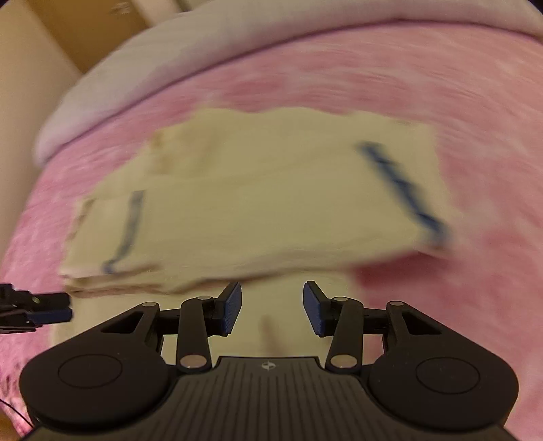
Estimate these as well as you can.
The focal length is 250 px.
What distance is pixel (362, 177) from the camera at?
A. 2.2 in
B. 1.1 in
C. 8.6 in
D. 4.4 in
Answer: C.
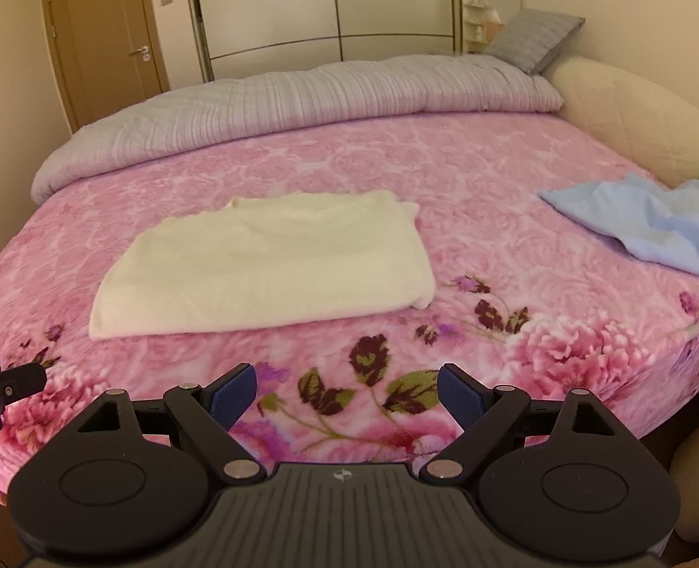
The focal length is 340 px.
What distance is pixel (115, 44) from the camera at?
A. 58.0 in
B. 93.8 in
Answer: A.
